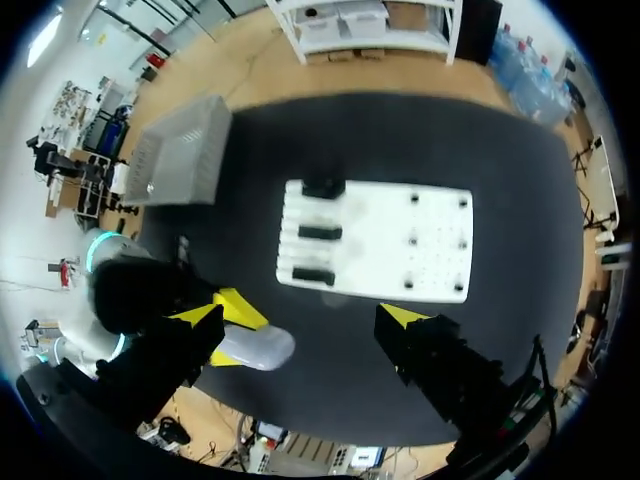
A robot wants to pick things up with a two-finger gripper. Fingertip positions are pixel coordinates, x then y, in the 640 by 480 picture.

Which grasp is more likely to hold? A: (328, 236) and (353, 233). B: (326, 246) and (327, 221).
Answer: B

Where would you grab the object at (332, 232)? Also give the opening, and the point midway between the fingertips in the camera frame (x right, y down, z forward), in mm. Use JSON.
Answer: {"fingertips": [[321, 248], [324, 220]], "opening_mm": 41, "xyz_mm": [22, 1, 306]}

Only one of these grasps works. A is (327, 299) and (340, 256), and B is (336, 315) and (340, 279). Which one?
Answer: A

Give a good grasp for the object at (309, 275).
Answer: [[315, 288], [319, 261]]

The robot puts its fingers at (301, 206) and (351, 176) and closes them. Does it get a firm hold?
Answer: Yes

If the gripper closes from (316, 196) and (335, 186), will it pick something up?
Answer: No

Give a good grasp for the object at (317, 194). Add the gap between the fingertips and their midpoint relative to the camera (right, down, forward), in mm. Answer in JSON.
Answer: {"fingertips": [[324, 208], [326, 178]], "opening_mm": 47, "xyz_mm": [27, -60, 310]}

